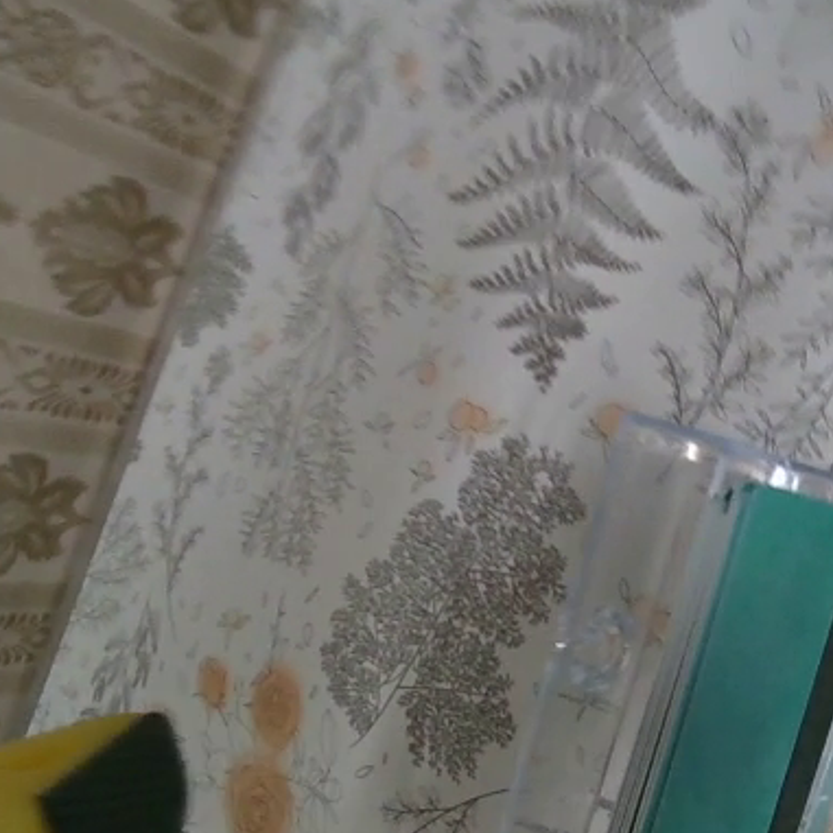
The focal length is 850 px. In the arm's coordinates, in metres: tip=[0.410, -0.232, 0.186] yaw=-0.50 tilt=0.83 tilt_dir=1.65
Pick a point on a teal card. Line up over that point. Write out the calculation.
Teal card: pixel (748, 700)
Where the gripper would land: (792, 688)
Error right in the picture ≈ -0.006 m
Error up in the picture ≈ -0.002 m
Picture right, in the arm's axes = (cos(yaw), sin(yaw)) = (cos(-0.50), sin(-0.50)) = (0.878, -0.479)
Picture up, in the arm's axes = (-sin(yaw), cos(yaw)) = (0.479, 0.878)
Move = error right · picture right + error up · picture up = -0.006 · (0.878, -0.479) + (-0.002) · (0.479, 0.878) = (-0.006, 0.001) m
Goal = tip + move = (0.410, -0.232) + (-0.006, 0.001) = (0.404, -0.231) m
Distance to move = √((-0.006)² + 0.001²) = 0.006 m
Lined up already (within 0.02 m)? 0.006 < 0.02, so yes
